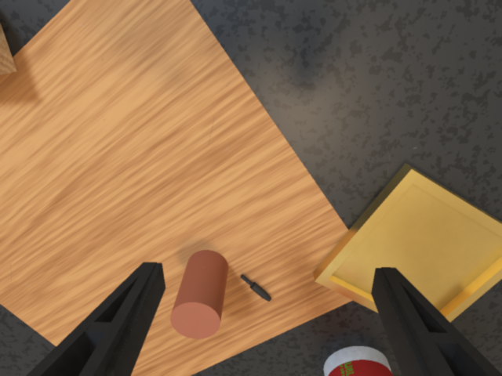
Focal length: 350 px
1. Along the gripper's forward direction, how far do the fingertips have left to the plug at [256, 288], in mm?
143 millimetres from the fingertips.
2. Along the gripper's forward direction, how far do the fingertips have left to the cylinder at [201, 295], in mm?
95 millimetres from the fingertips.
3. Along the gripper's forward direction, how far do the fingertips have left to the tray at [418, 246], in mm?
147 millimetres from the fingertips.
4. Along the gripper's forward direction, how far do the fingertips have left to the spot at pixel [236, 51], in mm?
146 millimetres from the fingertips.
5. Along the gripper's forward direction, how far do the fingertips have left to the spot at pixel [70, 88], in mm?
145 millimetres from the fingertips.
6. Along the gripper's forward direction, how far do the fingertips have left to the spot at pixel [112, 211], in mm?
147 millimetres from the fingertips.
